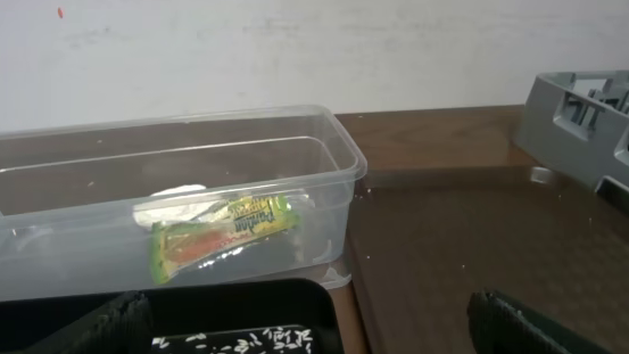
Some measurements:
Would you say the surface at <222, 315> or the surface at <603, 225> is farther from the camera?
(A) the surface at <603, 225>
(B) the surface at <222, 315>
A
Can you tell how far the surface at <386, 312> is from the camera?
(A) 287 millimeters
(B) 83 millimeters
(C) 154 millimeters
A
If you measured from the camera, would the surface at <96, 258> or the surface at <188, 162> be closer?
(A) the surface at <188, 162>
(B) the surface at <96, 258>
B
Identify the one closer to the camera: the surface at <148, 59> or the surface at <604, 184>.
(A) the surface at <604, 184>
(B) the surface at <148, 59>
A
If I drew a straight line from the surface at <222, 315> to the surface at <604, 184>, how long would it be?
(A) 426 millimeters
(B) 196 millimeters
A
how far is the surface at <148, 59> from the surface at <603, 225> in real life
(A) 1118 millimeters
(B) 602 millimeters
B
